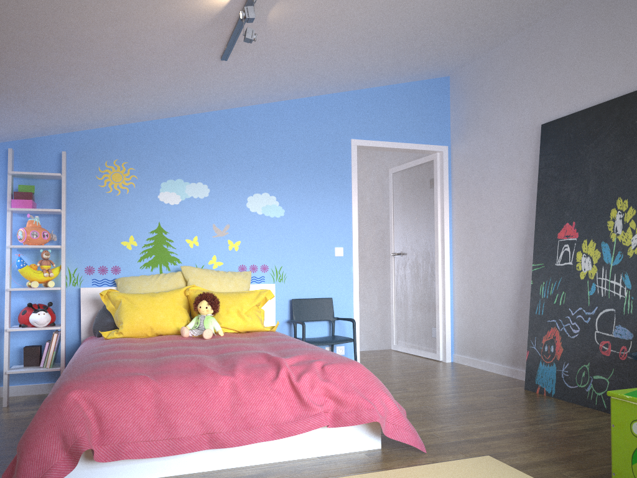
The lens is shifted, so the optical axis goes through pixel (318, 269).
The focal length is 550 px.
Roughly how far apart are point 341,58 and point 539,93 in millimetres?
1585

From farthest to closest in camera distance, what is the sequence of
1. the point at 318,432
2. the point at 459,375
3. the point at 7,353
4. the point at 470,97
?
the point at 470,97 > the point at 459,375 > the point at 7,353 > the point at 318,432

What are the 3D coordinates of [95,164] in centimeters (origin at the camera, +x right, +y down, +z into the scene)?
(-176, -83, 436)

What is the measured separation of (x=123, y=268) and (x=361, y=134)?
2.43 meters

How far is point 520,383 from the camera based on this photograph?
4.38m

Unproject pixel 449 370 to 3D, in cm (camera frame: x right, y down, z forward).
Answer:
(119, 91, 500)

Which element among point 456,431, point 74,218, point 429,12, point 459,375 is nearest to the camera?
point 456,431

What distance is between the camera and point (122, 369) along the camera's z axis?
262cm

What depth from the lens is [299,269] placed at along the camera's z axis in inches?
194

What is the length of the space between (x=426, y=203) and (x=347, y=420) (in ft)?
11.4

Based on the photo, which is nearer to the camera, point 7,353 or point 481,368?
point 7,353

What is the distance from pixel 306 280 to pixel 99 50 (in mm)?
2612

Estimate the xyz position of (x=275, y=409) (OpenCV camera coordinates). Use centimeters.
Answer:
(-20, 65, 257)

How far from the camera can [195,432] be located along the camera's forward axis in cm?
244

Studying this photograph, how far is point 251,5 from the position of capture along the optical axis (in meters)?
2.73

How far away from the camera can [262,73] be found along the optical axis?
155 inches

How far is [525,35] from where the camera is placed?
4423 mm

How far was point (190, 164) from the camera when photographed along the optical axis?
461 cm

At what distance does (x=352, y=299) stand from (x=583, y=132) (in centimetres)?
233

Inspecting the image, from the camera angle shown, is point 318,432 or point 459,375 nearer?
point 318,432

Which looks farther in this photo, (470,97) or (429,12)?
(470,97)

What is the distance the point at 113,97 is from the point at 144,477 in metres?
2.51

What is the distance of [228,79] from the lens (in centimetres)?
390
